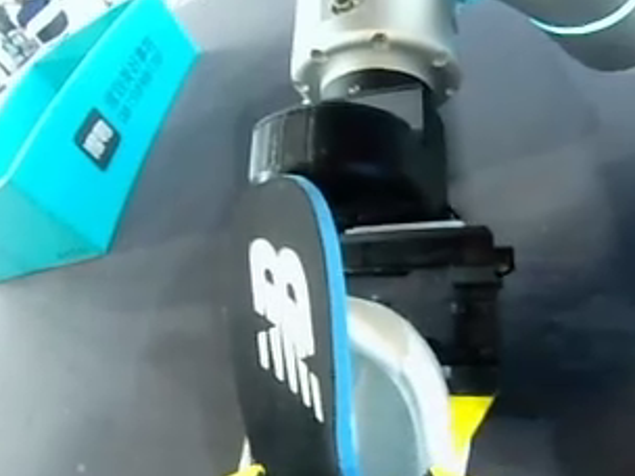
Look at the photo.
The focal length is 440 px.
<question>Camera distance of the point at (592, 366), in centimeters?</question>
<answer>The z-distance from the camera to the point at (592, 366) is 20 centimetres.</answer>
<question>how much behind the point at (617, 445) is the point at (44, 360)
I need it in centimeters.</question>
<answer>The depth of the point at (44, 360) exceeds that of the point at (617, 445) by 21 centimetres.</answer>
<question>If you stretched a string from the point at (40, 149) straight to the point at (617, 445), how long would it be, in centimeters?</question>
<answer>In the real scene, the point at (40, 149) and the point at (617, 445) are separated by 50 centimetres, point to point.</answer>
<question>Can you tell if the point at (368, 61) is more than 9 centimetres away from the camera? Answer yes or no.</question>
<answer>Yes.</answer>
<question>Identify the one closer to the camera: the point at (347, 51) or the point at (40, 149).</question>
<answer>In the comparison between the point at (347, 51) and the point at (40, 149), the closer to the camera is the point at (347, 51).</answer>
<question>From where this photo was taken, how far away is the point at (72, 441), in centimeters?</question>
<answer>Seen from the camera, the point at (72, 441) lies at a depth of 31 centimetres.</answer>
<question>Q: distance between the point at (368, 61) and the point at (44, 360), in centimeters?</question>
<answer>The point at (368, 61) and the point at (44, 360) are 41 centimetres apart.</answer>
